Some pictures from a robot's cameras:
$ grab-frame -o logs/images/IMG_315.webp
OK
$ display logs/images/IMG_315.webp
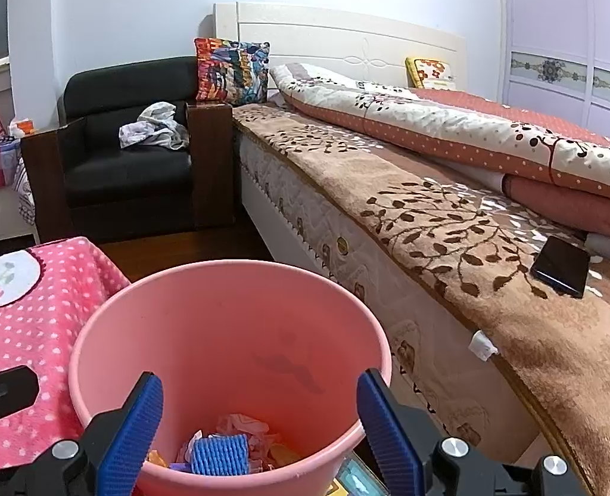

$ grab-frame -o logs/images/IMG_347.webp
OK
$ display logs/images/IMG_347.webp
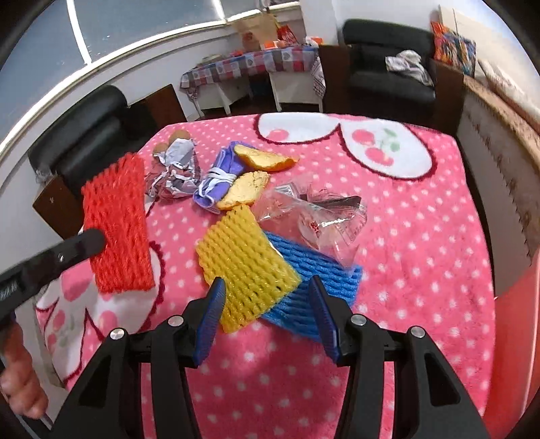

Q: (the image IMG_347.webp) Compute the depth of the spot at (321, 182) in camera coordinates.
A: I'd estimate 194mm.
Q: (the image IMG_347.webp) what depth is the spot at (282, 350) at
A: It's roughly 113mm from the lens.
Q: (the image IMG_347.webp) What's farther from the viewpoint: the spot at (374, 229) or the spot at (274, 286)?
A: That would be the spot at (374, 229).
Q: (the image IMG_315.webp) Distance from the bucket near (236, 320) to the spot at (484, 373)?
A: About 275mm.
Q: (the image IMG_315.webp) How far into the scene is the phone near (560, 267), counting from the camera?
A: It's about 383mm away.
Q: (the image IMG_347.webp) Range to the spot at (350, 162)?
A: The camera is 204mm from the spot at (350, 162).
